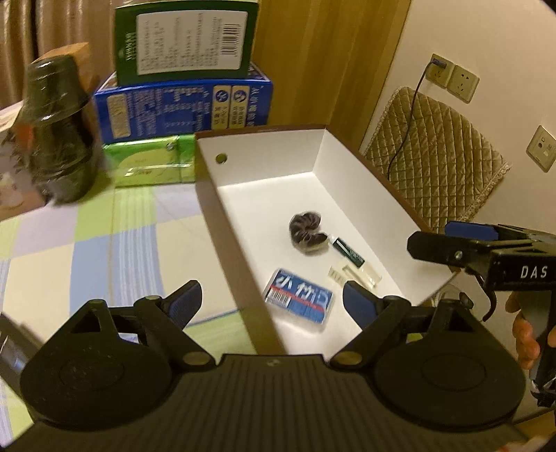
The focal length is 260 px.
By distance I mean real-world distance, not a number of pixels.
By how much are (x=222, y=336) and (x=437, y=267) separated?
28.1 centimetres

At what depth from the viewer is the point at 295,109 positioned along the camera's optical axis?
0.59m

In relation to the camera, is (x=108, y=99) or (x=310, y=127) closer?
(x=108, y=99)

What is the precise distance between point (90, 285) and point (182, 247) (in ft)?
0.50

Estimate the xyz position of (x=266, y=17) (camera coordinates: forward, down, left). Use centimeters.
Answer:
(38.1, -39.5, 1.8)

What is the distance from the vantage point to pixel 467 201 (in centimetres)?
55.0

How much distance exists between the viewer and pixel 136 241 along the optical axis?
0.35m

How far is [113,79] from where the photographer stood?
1.024 ft

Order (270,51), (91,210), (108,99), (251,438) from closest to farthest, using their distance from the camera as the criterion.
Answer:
(251,438)
(108,99)
(91,210)
(270,51)

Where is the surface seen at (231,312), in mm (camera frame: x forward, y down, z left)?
(310, 112, 55)

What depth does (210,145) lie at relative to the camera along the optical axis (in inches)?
14.84

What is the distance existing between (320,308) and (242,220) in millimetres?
200

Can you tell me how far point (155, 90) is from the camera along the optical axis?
0.31 metres

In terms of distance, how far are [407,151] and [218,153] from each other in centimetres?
59.4

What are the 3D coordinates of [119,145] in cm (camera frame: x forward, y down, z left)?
(34.7, -12.4, 25.0)

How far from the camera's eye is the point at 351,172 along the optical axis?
1.358 feet

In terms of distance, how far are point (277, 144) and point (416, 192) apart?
1.656 ft

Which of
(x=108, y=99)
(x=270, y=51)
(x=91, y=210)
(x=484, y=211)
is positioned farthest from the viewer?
(x=484, y=211)

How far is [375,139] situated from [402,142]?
0.349 ft

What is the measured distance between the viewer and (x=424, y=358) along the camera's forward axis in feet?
0.18

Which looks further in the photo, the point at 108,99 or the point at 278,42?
the point at 278,42

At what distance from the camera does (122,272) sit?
310mm

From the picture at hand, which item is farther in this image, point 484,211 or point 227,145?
point 484,211
